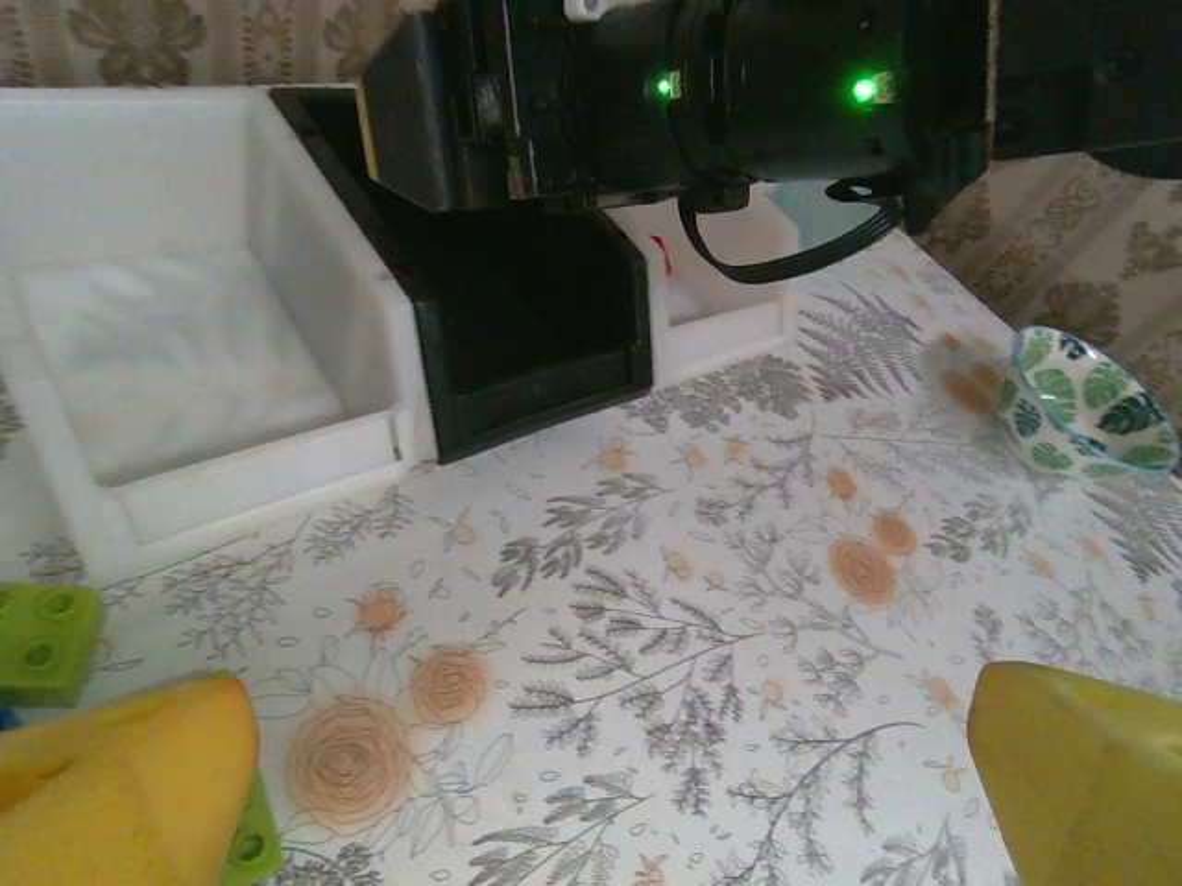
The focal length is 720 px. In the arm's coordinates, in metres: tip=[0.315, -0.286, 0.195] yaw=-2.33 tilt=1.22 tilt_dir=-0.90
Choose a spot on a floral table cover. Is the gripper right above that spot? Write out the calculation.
Floral table cover: at (739, 610)
Going straight down, the gripper lands: below the image
Error right in the image ~ 0.126 m
Error up in the image ~ 0.128 m
Image right, in the arm's axes = (cos(yaw), sin(yaw)) = (cos(-2.33), sin(-2.33)) = (-0.688, -0.725)
Image up, in the arm's axes = (-sin(yaw), cos(yaw)) = (0.725, -0.688)
Move = error right * image right + error up * image up = 0.126 * (-0.688, -0.725) + 0.128 * (0.725, -0.688) = (0.006, -0.179) m
Target = tip + move = (0.315, -0.286) + (0.006, -0.179) = (0.321, -0.465) m
Distance to move = sqrt(0.006**2 + (-0.179)**2) = 0.179 m
Lined up (within 0.02 m)? 0.179 >= 0.02, so no
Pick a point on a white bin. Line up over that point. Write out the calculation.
White bin: at (204, 370)
Going straight down, the gripper lands: below the image
Error right in the image ~ -0.124 m
Error up in the image ~ 0.194 m
Image right, in the arm's axes = (cos(yaw), sin(yaw)) = (cos(-2.33), sin(-2.33)) = (-0.688, -0.725)
Image up, in the arm's axes = (-sin(yaw), cos(yaw)) = (0.725, -0.688)
Move = error right * image right + error up * image up = -0.124 * (-0.688, -0.725) + 0.194 * (0.725, -0.688) = (0.226, -0.044) m
Target = tip + move = (0.315, -0.286) + (0.226, -0.044) = (0.541, -0.330) m
Distance to move = sqrt(0.226**2 + (-0.044)**2) = 0.230 m
Lined up to begin with (within 0.02 m)? 0.230 >= 0.02, so no
